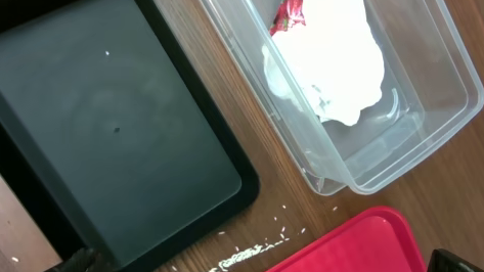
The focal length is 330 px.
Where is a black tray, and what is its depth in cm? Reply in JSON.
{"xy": [74, 91], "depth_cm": 32.1}
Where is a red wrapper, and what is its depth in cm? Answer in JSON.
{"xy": [290, 16], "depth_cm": 36.1}
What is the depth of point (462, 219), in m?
0.464
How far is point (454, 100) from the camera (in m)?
0.363
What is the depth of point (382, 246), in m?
0.420
